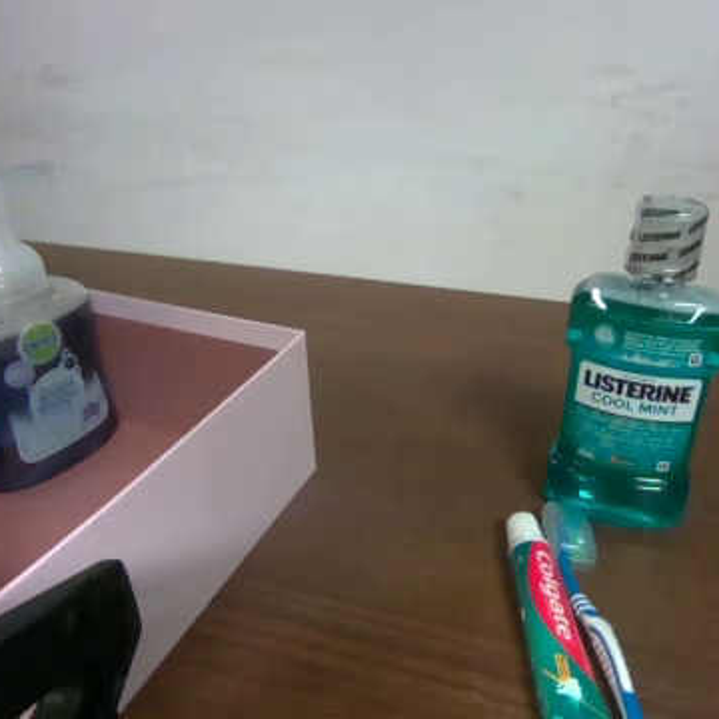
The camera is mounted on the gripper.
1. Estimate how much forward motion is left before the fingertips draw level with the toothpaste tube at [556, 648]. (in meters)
about 0.121 m
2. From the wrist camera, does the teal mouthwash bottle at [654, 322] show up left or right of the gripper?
right
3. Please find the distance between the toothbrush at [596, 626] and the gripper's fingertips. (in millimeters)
about 213 mm
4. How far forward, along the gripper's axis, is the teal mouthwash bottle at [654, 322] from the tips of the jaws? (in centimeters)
about 20.6 cm
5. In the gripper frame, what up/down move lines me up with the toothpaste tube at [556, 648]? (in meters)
0.149 m down
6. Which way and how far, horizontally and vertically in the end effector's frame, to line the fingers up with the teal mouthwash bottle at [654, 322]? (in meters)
0.094 m to the right, 0.038 m down
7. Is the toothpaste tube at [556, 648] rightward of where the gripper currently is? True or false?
true
